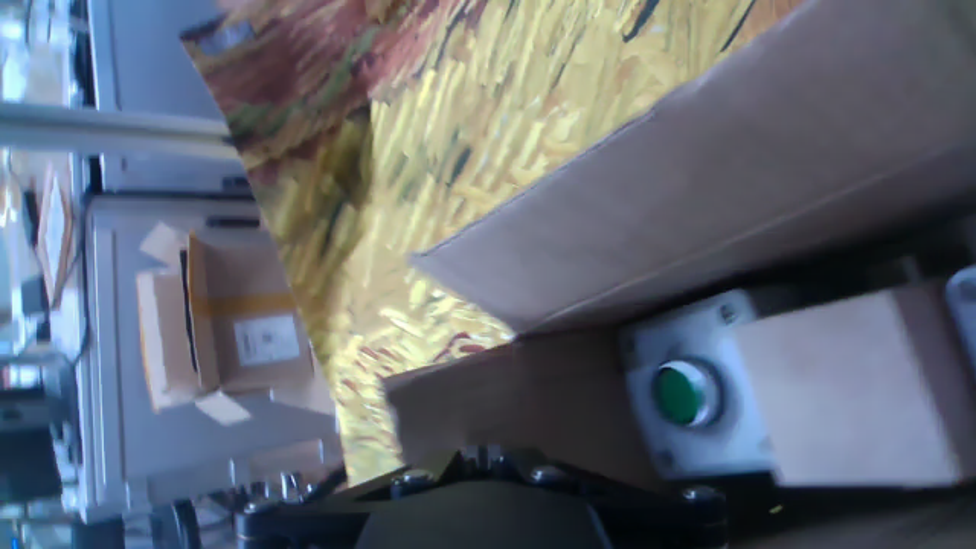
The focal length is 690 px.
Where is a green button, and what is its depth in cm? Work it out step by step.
Pixel: (679, 398)
Endpoints: (655, 383), (699, 412)
Size in pixels = √((699 - 655)² + (412 - 383)²) = 53 px
Physical size ≈ 2.2 cm
Distance = focal length · physical size / size in pixels = 690 · 2.2 / 53 = 28.6 cm
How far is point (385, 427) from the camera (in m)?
0.611
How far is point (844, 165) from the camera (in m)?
0.167
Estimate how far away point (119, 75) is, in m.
1.701
